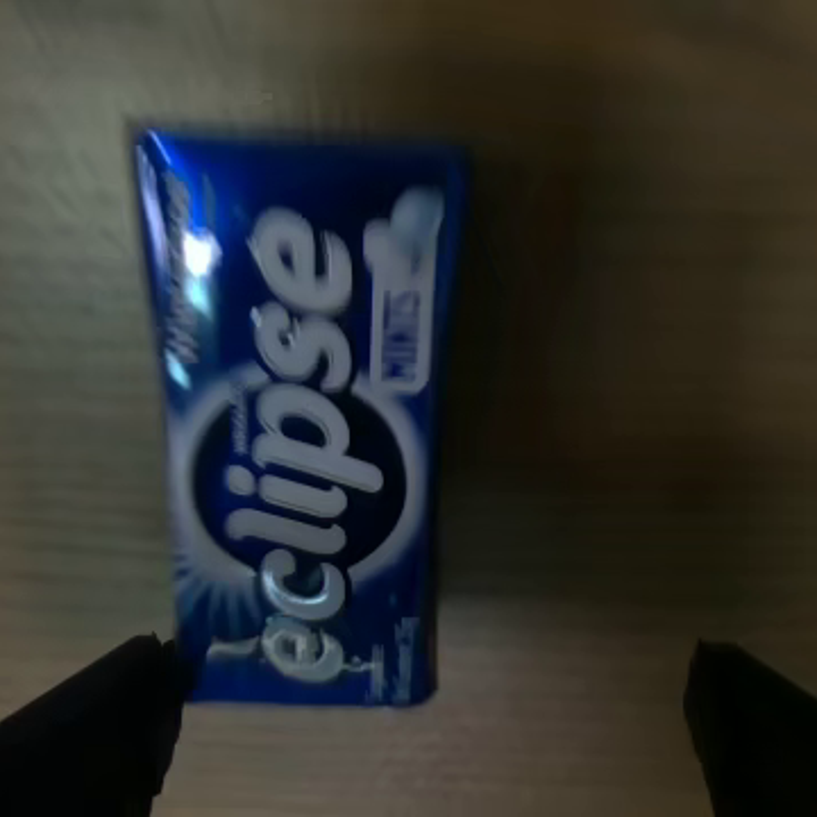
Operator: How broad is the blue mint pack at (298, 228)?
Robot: 3.1 centimetres
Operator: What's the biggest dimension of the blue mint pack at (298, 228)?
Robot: 6.9 centimetres
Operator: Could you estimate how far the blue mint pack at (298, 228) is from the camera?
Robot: 8.1 centimetres
